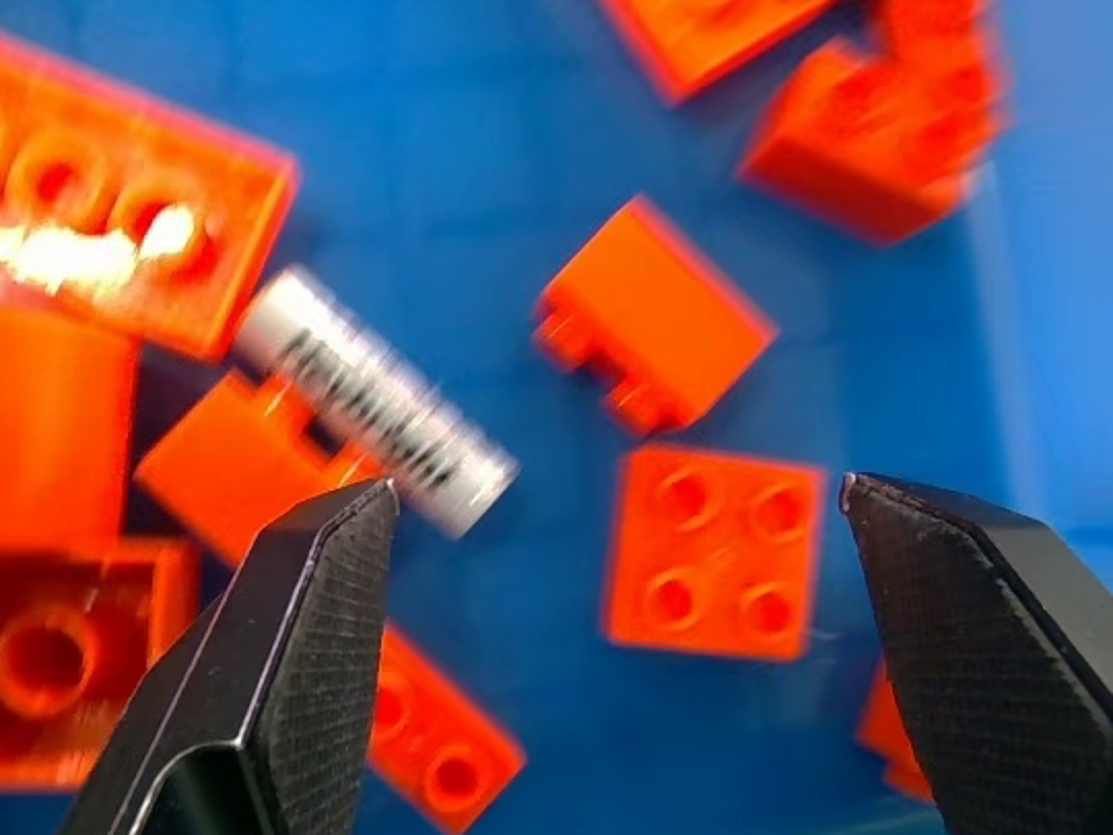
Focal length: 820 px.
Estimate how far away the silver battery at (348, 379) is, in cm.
12.0
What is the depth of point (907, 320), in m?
0.144
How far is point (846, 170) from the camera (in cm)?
13.2
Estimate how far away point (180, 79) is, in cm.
12.9
